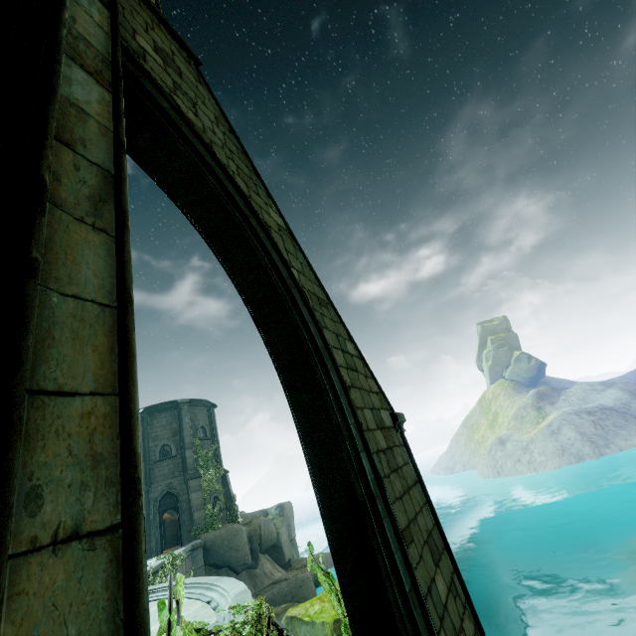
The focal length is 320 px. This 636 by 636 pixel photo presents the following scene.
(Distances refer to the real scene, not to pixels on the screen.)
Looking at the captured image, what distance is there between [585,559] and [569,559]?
3.31 feet

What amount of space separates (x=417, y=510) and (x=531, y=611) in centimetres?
3044

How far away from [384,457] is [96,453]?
3714mm

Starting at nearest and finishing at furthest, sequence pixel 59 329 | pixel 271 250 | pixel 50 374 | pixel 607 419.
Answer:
pixel 50 374 < pixel 59 329 < pixel 271 250 < pixel 607 419

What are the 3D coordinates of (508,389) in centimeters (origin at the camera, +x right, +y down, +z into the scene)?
(3497, 1306, 5844)

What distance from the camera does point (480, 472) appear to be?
143 ft

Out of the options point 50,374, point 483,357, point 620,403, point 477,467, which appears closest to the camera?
point 50,374

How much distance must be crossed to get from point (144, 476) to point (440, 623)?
24561 mm

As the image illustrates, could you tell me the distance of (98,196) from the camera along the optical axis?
1951mm

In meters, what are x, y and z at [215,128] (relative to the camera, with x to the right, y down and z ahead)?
(-1.47, -2.70, 4.54)

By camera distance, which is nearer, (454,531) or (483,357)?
(454,531)

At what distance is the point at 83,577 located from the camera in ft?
3.56

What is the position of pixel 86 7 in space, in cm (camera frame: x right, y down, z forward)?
(-210, -282, 289)

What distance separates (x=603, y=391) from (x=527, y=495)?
18702 mm

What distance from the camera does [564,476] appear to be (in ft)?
102

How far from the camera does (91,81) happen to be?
95.7 inches

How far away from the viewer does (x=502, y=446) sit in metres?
40.9

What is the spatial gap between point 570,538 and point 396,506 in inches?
1295

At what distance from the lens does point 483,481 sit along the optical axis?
136 feet

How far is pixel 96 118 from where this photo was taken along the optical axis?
2279mm

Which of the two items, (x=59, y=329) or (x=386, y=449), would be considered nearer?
(x=59, y=329)

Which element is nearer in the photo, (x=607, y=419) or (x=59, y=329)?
(x=59, y=329)

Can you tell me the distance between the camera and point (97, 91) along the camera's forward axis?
2.44 metres
